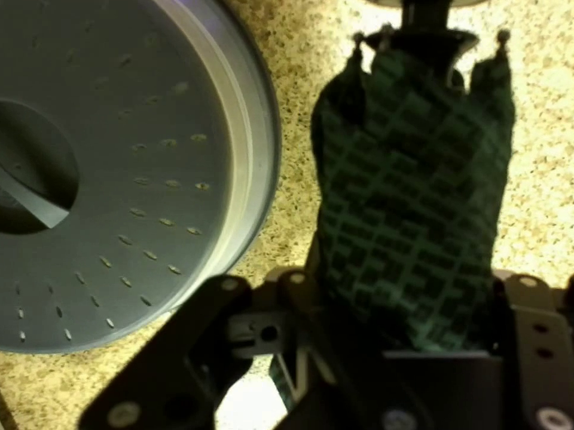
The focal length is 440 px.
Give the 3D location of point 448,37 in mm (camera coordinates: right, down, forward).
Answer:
(40, -44, 108)

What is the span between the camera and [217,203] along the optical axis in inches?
8.72

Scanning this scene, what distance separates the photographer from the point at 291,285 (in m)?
0.12

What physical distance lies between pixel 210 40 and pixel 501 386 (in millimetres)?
214

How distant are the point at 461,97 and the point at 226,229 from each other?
0.514ft

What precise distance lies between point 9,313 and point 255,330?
18.3cm

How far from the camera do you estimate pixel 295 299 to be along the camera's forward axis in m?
0.11

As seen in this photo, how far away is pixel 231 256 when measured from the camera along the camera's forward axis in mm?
280

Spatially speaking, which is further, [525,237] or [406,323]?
[525,237]

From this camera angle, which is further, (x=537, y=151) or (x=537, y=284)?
(x=537, y=151)

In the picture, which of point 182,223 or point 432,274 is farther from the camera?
point 182,223

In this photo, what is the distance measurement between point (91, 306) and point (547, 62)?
31.6 centimetres

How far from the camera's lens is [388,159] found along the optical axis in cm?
10.5

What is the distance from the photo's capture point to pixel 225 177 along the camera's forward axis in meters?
0.22

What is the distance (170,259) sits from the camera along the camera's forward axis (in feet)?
0.75

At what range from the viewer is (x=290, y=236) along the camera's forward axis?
0.32m

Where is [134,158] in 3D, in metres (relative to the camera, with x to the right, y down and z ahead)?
(-0.073, -0.027, 0.213)
